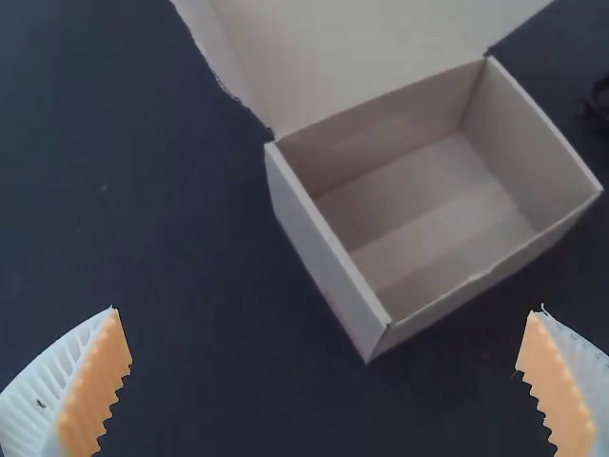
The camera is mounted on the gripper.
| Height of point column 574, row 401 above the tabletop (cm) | 23.7 |
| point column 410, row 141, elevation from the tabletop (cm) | 1.8 |
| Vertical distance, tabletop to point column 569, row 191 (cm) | 6.4 |
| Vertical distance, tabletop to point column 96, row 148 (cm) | 0.0 |
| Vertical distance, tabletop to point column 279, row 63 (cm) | 10.8 |
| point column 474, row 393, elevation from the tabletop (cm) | 0.0 |
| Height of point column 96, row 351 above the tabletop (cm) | 22.4 |
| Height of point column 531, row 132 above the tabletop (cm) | 7.2 |
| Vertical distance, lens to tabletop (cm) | 33.4 |
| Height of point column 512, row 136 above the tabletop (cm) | 5.1 |
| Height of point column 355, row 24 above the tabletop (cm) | 11.0 |
